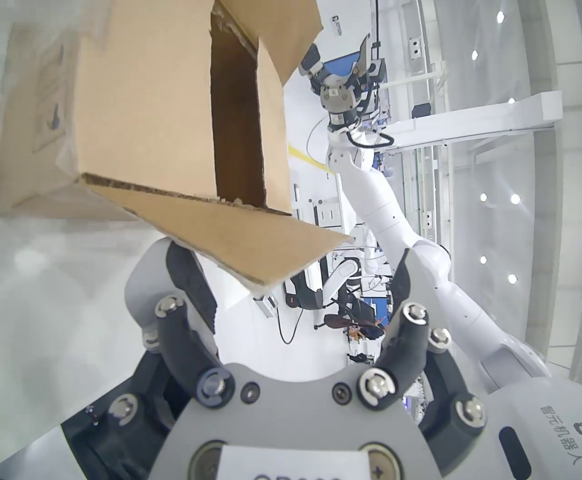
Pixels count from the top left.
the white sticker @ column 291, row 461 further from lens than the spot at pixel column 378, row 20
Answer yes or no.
No.
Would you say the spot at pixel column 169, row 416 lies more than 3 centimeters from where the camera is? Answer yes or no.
Yes.
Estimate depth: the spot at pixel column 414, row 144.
527.1 centimeters.
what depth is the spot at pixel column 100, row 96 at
It's 11.8 centimeters away.
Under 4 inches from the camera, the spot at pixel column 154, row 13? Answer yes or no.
No.
